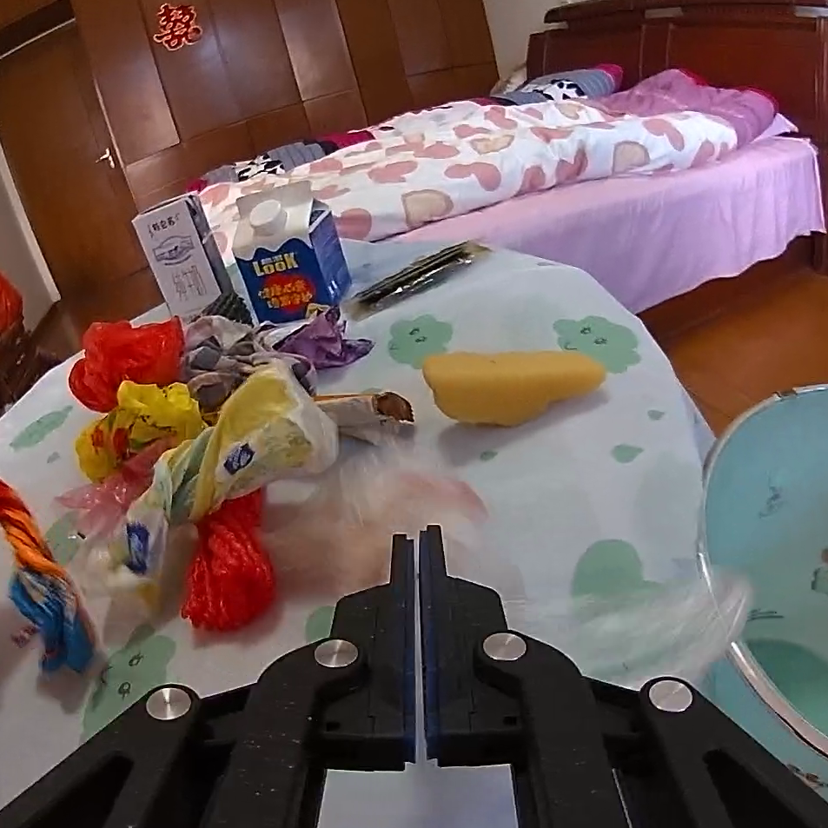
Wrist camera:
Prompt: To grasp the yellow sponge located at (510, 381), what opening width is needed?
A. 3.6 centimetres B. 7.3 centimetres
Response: A.

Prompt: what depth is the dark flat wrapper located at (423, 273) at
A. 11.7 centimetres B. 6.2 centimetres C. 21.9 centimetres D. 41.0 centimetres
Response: D.

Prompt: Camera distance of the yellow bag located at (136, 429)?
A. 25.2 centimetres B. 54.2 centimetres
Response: A.

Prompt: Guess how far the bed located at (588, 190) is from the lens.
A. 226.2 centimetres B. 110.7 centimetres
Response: B.

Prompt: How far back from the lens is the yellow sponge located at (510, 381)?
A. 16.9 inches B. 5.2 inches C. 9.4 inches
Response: C.

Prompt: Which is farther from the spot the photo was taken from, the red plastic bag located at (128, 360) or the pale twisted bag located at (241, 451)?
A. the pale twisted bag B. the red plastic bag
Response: B.

